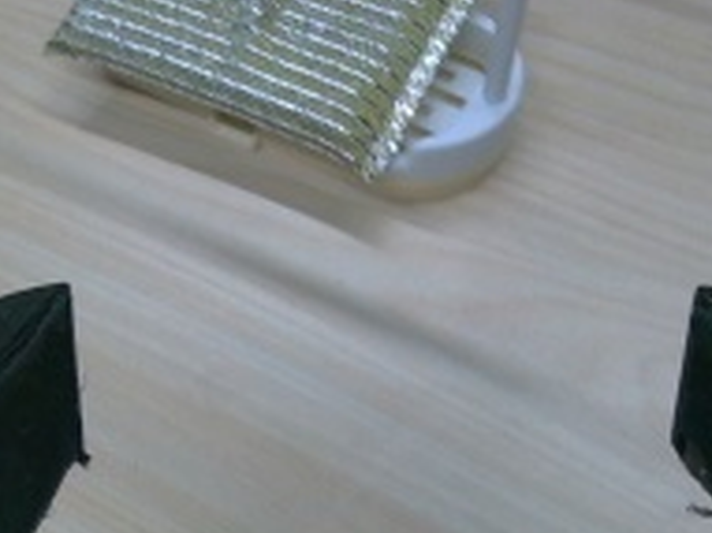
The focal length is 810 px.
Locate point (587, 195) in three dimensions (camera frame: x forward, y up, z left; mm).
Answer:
(267, 23, -74)

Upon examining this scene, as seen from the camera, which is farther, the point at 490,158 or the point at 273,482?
the point at 490,158

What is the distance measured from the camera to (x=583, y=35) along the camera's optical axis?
0.30 m

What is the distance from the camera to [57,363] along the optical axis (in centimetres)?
8.5

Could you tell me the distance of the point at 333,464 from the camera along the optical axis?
226mm

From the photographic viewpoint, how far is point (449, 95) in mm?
268

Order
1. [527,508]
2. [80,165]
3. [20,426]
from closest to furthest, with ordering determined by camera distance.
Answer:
[20,426] < [527,508] < [80,165]

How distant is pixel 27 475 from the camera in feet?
0.26

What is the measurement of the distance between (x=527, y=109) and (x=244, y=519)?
0.546ft

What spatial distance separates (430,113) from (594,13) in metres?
0.09

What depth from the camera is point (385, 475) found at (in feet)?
0.73

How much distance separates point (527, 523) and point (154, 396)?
0.11 metres

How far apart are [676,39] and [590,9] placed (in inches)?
1.28

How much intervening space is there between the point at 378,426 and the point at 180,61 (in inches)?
5.18

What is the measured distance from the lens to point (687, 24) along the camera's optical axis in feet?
1.00

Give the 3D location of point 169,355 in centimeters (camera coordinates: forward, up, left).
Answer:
(24.3, -2.7, 5.7)

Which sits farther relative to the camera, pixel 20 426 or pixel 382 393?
pixel 382 393

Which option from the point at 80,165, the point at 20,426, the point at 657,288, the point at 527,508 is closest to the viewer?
the point at 20,426

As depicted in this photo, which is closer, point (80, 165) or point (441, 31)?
point (441, 31)

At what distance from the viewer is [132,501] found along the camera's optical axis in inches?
8.72

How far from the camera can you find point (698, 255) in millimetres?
256

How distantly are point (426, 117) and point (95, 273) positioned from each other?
11.8 centimetres

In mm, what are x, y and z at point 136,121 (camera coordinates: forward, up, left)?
(289, 52, 80)
